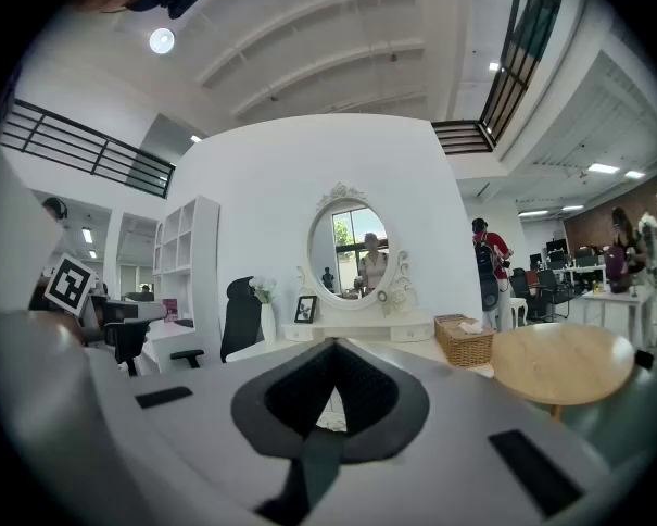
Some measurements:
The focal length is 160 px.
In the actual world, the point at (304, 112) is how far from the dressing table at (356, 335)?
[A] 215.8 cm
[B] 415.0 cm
[B]
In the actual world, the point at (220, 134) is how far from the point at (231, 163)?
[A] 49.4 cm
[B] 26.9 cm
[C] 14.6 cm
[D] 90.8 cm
[D]
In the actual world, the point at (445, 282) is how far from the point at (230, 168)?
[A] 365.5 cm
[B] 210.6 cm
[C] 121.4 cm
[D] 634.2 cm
[B]
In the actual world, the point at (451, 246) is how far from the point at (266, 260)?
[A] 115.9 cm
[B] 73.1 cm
[A]
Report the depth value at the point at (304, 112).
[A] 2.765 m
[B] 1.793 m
[A]
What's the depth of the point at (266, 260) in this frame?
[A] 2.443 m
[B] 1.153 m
[B]
